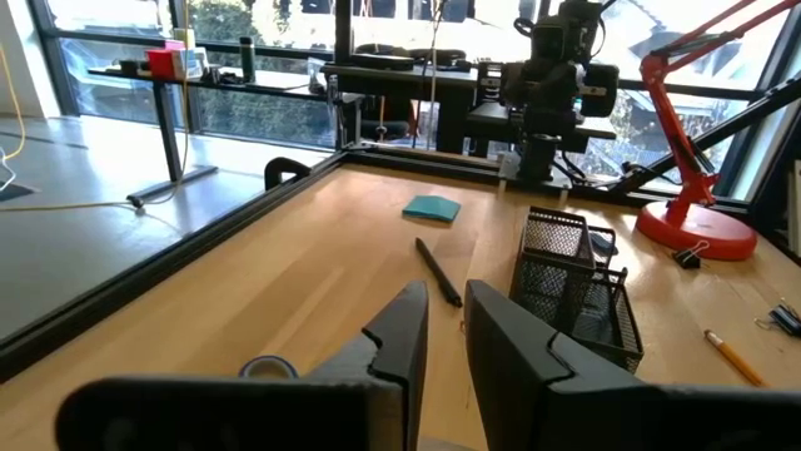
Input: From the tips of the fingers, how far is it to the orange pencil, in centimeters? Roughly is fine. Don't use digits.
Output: Thirty-nine centimetres.
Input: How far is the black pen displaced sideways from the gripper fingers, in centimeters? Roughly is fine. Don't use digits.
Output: Right by three centimetres.
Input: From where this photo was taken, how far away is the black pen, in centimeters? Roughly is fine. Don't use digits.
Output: Forty-two centimetres.
